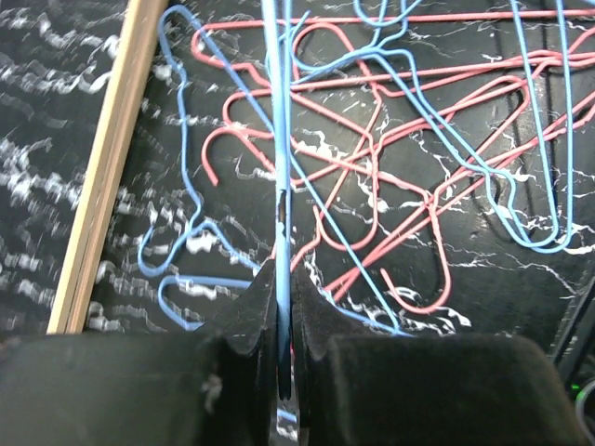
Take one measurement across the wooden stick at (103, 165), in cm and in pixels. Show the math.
True size ≈ 3.7 cm
Endpoints: (88, 162), (122, 170)
Size in pixels = √((122 − 88)² + (170 − 162)²) = 35 px
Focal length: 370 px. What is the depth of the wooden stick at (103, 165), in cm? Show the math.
Depth = focal length × true size / size in pixels = 370 × 3.7 / 35 = 39.1 cm
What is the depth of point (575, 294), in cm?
31.3
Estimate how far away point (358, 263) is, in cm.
35.3
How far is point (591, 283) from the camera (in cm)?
31.0
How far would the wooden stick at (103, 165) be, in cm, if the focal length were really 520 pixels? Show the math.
Depth = focal length × true size / size in pixels = 520 × 3.7 / 35 = 55.0 cm
